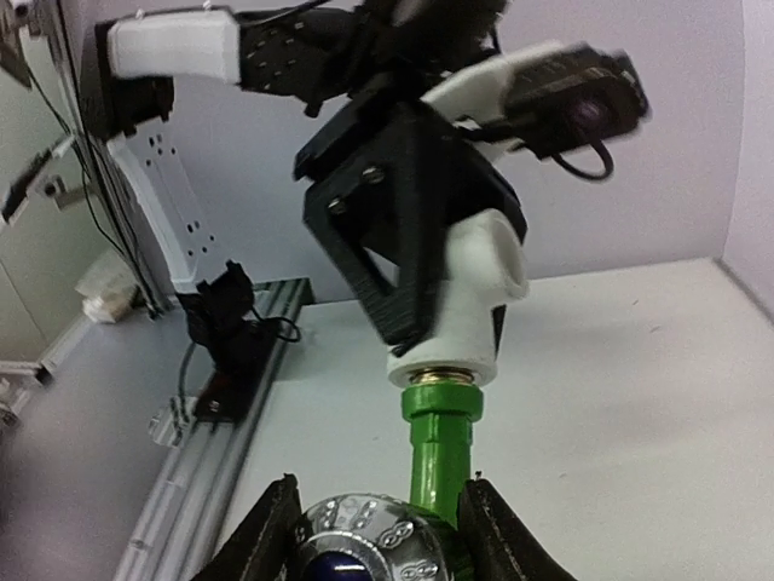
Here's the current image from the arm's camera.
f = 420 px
Which horizontal and vertical shift centers the end effector on the white pipe fitting?
[a] left: 0.034 m, up: 0.037 m
[b] left: 0.034 m, down: 0.037 m
[c] right: 0.034 m, down: 0.037 m
[d] right: 0.034 m, up: 0.037 m
[d] right: 0.034 m, up: 0.037 m
In the direction the fingers point, how far is the white pipe fitting ahead of the jaws?
[a] 0.125 m
[b] 0.448 m
[c] 0.236 m
[d] 0.066 m
[d] 0.066 m
